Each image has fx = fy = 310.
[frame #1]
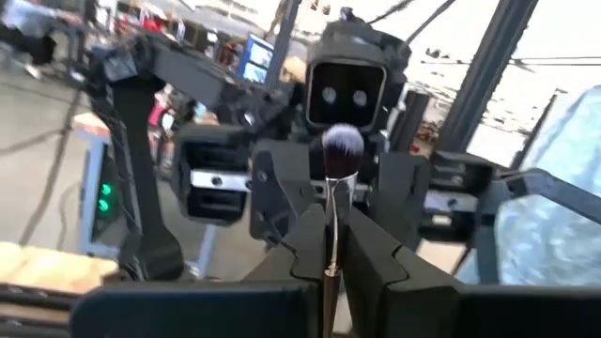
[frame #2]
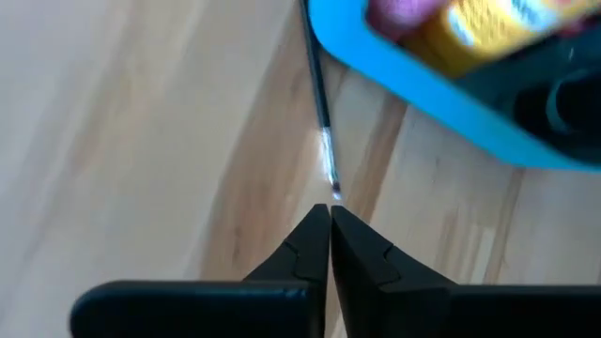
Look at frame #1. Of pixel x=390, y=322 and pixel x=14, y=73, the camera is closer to pixel x=390, y=322.
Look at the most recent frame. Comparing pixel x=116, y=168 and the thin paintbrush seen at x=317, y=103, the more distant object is the thin paintbrush seen at x=317, y=103.
